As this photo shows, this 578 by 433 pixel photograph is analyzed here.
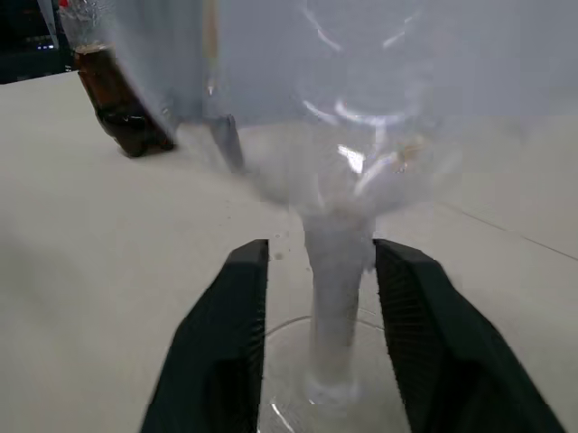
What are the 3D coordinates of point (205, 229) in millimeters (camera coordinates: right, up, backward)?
(-47, -7, -209)

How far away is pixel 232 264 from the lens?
7.7cm

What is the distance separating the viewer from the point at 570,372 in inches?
4.97

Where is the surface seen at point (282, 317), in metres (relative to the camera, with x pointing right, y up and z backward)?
(-0.001, -0.034, -0.120)

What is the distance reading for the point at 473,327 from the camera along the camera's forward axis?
0.203 ft

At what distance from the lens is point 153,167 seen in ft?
0.939

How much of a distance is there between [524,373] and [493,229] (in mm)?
161

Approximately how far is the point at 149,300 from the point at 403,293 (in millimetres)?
131

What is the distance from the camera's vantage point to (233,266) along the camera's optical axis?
76 mm

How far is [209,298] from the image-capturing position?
0.228ft

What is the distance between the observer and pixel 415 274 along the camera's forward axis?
0.072m

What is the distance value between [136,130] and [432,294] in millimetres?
261

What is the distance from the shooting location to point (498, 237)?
19.4 cm

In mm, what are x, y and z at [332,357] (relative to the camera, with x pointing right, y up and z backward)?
(14, -40, -102)

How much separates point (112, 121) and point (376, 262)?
24.6 cm

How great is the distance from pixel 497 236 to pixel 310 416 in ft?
0.501

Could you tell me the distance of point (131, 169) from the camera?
288mm
